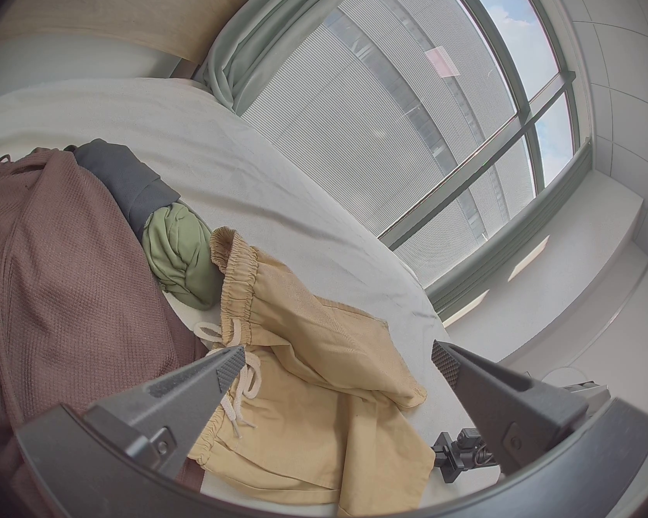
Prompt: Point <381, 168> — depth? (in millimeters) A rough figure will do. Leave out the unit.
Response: 1205

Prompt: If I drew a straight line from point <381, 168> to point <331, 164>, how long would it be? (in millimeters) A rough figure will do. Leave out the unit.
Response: 330

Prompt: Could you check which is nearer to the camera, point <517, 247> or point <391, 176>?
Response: point <391, 176>

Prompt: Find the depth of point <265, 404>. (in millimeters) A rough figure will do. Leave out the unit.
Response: 183

